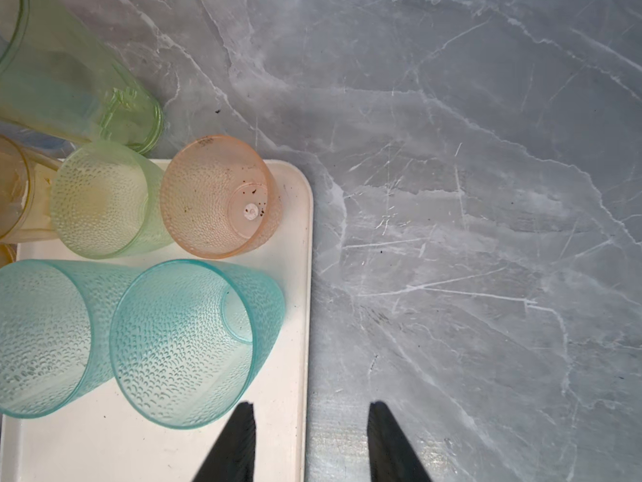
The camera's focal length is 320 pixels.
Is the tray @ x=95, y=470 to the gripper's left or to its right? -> left
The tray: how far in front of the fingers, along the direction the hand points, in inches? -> 4.2 in
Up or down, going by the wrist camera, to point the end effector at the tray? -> down
